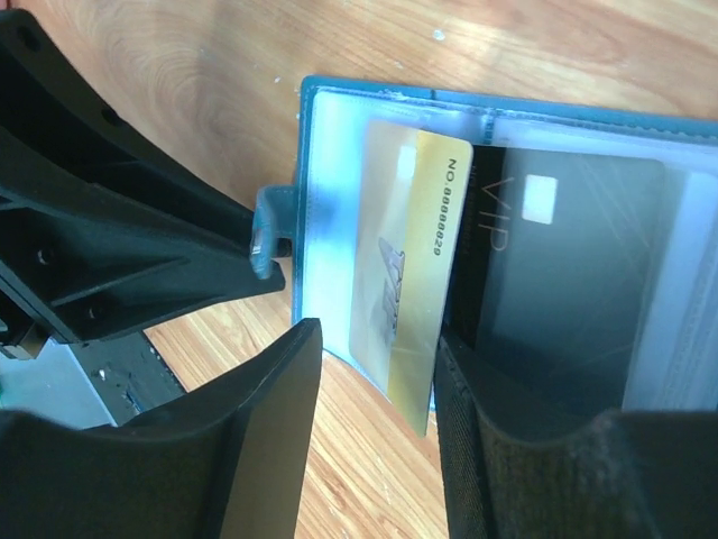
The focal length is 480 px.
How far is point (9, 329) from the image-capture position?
177mm

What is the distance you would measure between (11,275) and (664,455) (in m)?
0.187

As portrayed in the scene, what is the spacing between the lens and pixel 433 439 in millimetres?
174

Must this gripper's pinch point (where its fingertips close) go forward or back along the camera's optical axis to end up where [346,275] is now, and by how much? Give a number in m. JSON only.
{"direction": "forward", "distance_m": 0.025}

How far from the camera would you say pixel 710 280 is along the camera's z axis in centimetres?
9.4

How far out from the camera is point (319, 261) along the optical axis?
0.183 metres

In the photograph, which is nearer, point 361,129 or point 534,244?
point 534,244

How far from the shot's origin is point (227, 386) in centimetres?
9.4

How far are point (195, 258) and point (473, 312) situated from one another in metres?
0.101

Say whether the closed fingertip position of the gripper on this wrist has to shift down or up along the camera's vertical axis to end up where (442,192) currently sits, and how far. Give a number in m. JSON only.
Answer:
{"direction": "up", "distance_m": 0.039}

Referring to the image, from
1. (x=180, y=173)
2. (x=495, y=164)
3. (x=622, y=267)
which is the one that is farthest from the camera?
(x=180, y=173)

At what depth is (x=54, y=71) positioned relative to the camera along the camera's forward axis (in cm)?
17.0

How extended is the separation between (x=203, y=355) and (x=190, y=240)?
133 mm

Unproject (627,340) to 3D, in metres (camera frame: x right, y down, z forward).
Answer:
(0.063, 0.017, 0.108)

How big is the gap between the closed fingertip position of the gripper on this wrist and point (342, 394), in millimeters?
66

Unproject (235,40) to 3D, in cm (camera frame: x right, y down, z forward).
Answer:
(-5.1, -9.5, 20.4)

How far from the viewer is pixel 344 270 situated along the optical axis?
17.4 centimetres

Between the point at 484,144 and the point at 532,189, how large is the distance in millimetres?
20

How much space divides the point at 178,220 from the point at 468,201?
4.02 inches

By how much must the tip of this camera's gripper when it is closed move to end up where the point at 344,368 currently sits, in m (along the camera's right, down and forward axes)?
(-0.010, 0.022, 0.051)

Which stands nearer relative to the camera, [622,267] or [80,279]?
[622,267]

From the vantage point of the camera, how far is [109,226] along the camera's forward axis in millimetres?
160

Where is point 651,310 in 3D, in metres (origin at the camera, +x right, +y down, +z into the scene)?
(0.066, 0.009, 0.103)

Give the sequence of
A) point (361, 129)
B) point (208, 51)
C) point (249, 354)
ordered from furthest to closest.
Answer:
point (249, 354) → point (208, 51) → point (361, 129)

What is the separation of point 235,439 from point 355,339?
10.5 cm

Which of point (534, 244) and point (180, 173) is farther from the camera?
point (180, 173)

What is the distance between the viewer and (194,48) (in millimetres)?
225
